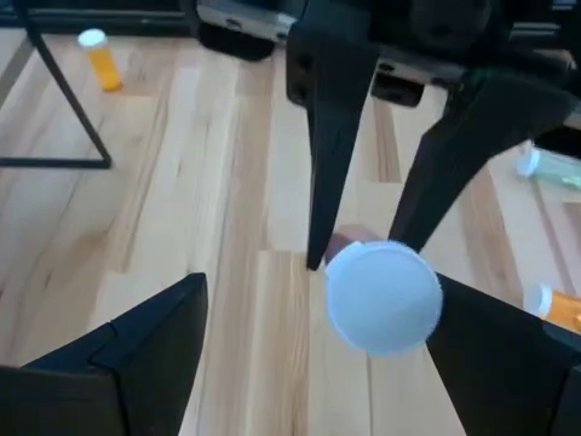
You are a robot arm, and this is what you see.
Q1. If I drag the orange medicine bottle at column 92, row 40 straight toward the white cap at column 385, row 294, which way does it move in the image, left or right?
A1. right

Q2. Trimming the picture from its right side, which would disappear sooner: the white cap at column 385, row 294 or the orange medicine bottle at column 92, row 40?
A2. the white cap

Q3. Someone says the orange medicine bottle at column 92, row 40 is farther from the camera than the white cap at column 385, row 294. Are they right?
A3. yes

